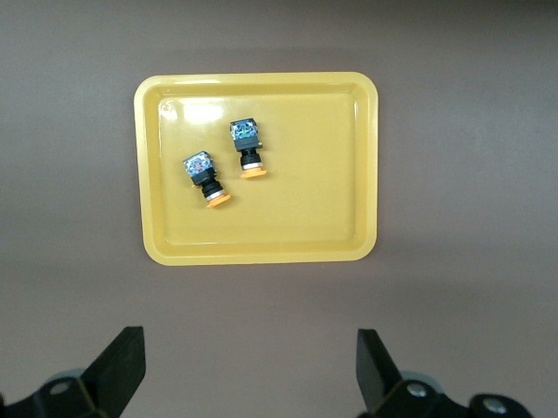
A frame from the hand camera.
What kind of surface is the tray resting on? A plain grey surface
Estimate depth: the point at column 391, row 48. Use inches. 20.1 in
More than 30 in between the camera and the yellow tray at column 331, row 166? Nope
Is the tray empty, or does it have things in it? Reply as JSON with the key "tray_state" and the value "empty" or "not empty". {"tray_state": "not empty"}
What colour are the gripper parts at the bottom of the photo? The gripper parts are black.
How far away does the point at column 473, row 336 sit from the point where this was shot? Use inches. 22.5 in
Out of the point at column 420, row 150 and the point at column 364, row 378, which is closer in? The point at column 364, row 378
